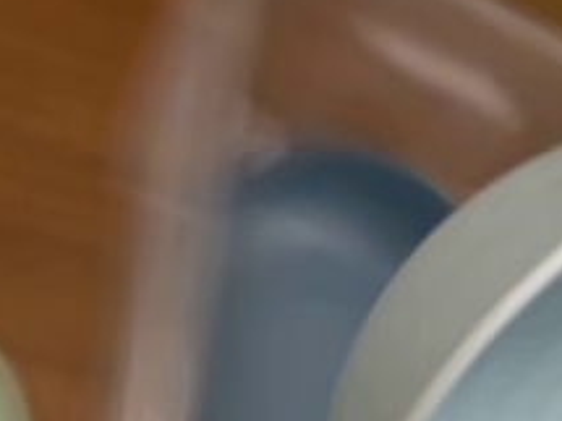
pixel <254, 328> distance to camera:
42.0 centimeters.
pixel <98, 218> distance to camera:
41.3 centimeters.
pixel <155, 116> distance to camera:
44.9 centimeters.
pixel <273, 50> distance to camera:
42.6 centimeters.
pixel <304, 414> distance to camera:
41.3 centimeters.
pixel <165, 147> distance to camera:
44.5 centimeters.
